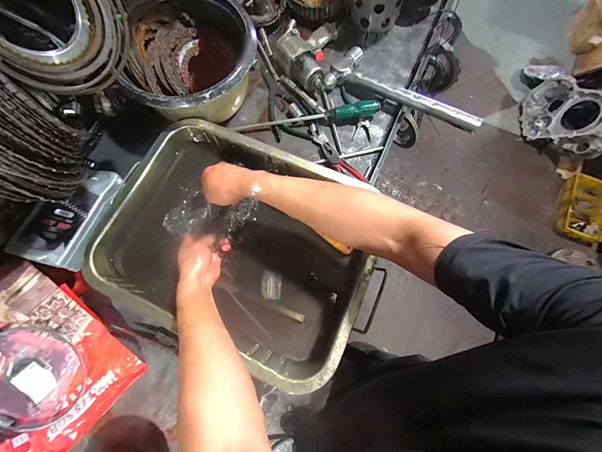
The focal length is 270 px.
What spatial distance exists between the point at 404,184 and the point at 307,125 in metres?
1.00

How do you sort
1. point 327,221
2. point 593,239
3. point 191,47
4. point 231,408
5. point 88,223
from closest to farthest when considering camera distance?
point 231,408, point 327,221, point 88,223, point 191,47, point 593,239

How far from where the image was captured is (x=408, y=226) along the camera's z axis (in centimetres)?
34.4

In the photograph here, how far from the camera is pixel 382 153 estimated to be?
62.6cm

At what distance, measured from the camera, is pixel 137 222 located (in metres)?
0.55

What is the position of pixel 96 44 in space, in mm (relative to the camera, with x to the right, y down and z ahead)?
(-278, -246, 363)

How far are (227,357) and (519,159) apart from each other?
5.925ft

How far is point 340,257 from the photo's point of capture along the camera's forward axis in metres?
0.56

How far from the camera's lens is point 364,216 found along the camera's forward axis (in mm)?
369

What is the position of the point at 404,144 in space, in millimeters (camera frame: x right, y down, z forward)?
(312, -247, 805)

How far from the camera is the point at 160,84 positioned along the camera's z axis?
1.886 ft

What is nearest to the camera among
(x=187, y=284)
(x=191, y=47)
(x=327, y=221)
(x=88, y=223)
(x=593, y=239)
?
(x=327, y=221)

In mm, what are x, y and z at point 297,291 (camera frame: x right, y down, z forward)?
(-7, 133, 548)

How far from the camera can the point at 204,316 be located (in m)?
0.40

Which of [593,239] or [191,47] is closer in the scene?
[191,47]

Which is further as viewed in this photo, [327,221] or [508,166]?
[508,166]

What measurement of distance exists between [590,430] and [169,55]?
0.80 m

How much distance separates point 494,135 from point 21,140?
1.92 m

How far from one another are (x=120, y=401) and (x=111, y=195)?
42.7cm

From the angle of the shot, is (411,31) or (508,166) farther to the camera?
(508,166)

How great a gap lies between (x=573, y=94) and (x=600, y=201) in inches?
23.10

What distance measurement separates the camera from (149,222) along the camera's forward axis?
571 millimetres

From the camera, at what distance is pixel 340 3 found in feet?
2.48
